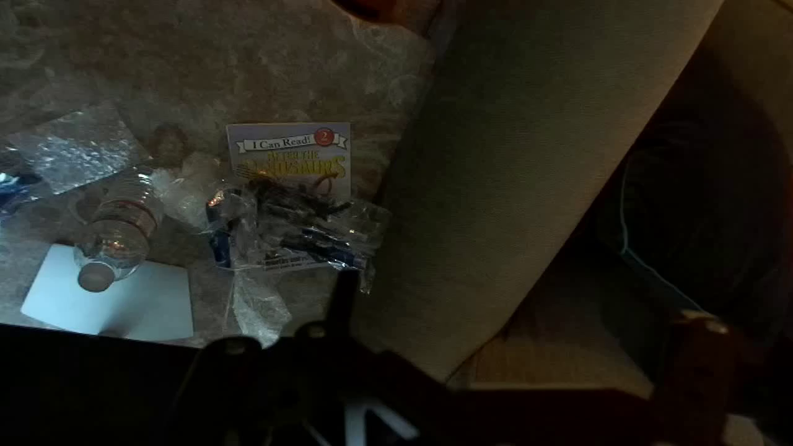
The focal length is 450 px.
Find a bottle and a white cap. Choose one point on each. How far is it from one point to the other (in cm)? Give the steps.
Bottle: pixel (111, 246), depth ≈ 45.6 cm
White cap: pixel (97, 276), depth ≈ 42.8 cm
Difference across the image ≈ 2.7 cm
Depth difference = 45.6 - 42.8 = 2.8 cm
Total distance = √(difference across the image² + depth difference²) = √(2.7² + 2.8²) = 3.9 cm
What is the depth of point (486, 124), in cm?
50.6
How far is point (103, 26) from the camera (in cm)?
49.2
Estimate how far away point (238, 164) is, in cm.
59.3
